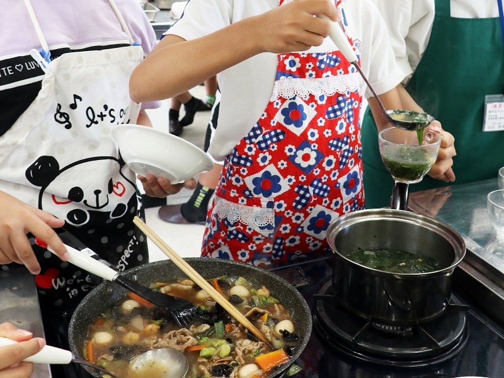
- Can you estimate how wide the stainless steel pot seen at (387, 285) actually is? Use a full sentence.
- The real-world width of the stainless steel pot seen at (387, 285) is close to 17.3 cm.
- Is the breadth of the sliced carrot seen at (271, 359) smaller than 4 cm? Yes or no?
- yes
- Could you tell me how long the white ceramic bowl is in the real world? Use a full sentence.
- The length of the white ceramic bowl is about 15.9 cm.
